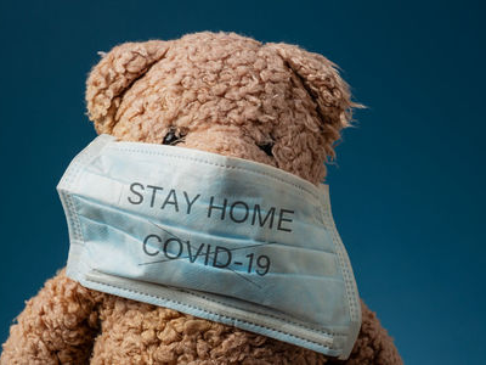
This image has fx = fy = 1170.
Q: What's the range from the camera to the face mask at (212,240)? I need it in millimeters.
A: 597 mm.
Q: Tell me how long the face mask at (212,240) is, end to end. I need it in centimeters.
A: 16.5 cm.
